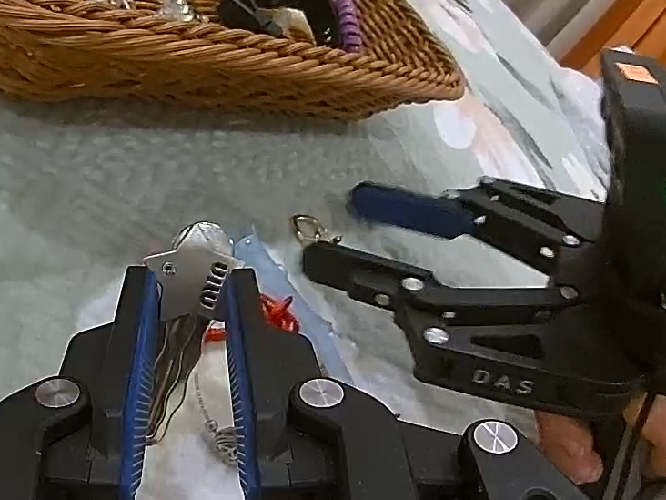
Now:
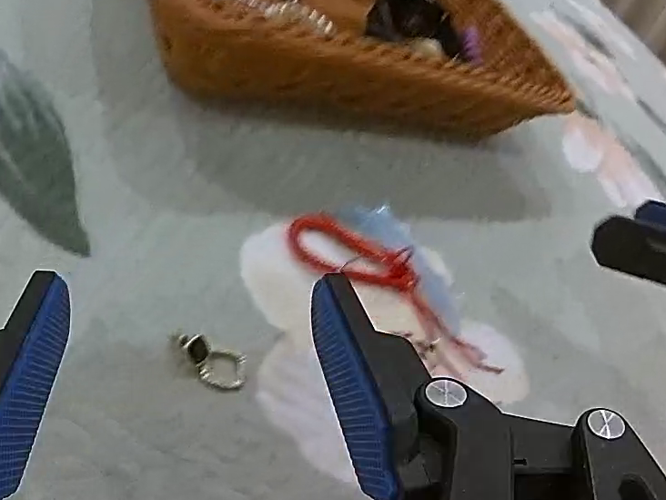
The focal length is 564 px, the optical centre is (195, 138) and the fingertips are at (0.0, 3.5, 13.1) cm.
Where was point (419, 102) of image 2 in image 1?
[283, 92]
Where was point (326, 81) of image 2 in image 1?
[170, 78]
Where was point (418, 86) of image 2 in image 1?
[287, 80]
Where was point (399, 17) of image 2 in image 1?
out of view
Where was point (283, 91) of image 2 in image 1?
[117, 88]
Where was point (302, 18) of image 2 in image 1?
out of view
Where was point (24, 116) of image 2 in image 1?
out of view
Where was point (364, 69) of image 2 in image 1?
[217, 68]
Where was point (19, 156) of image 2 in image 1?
out of view
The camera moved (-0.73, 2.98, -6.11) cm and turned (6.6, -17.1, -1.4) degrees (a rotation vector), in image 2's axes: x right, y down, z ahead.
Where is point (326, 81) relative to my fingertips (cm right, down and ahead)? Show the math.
In image 1: (170, 78)
Lens distortion: small
With the camera's turn undone = (170, 78) rotated by (-6.6, 17.1, 1.4) degrees = (342, 144)
Parallax in y = 144 - 81 = 63 px
Pixels from centre = 144 - 138 = 6 px
Depth = (focal length · move down - pixels from centre · move ahead) / parallax = (564 · 2.98 - 6 · (-6.11)) / 63 = (1680.72 - (-36.66)) / 63 = 1717.38 / 63 = 27.3 cm
Right of the camera ≈ 6.5 cm
Down from the camera ≈ -2.8 cm
From the fingertips = (right, down, depth) - fingertips = (6.5, -2.8, 27.3) - (0.0, 3.5, 13.1) = (6.5, -6.3, 14.2) cm
Between the fingers? no
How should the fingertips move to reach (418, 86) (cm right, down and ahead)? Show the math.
In image 1: (287, 80)
Lens distortion: too large to triangulate
Depth ≈ 26.5 cm
Right of the camera ≈ 11.2 cm
Down from the camera ≈ -2.6 cm
From the fingertips = (right, down, depth) - fingertips = (11.2, -2.6, 26.5) - (0.0, 3.5, 13.1) = (11.2, -6.1, 13.4) cm
Between the fingers? no
